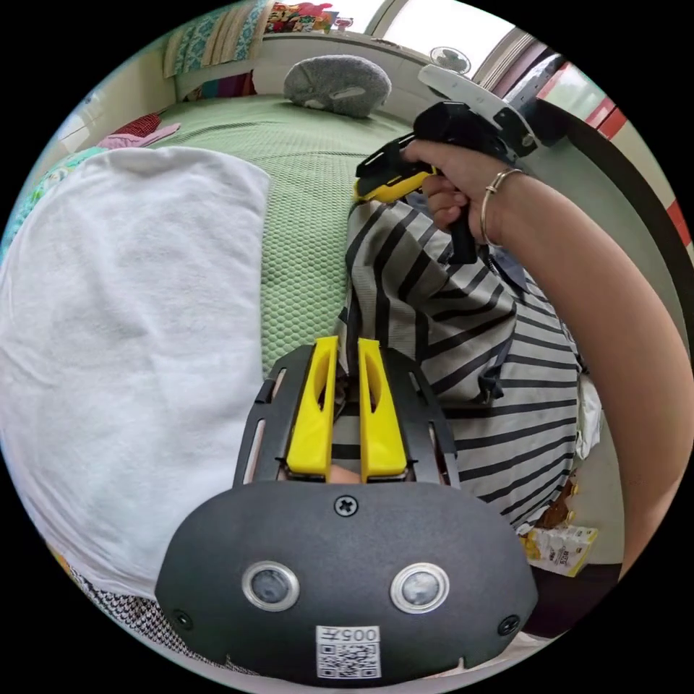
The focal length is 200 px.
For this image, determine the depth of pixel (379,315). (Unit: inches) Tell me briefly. The camera's distance to pixel (379,315) comes out to 7 inches.
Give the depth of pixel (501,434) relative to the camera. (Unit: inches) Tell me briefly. The depth of pixel (501,434) is 8 inches.
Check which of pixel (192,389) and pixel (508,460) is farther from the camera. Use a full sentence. Between pixel (192,389) and pixel (508,460), the greater distance from the camera belongs to pixel (508,460).
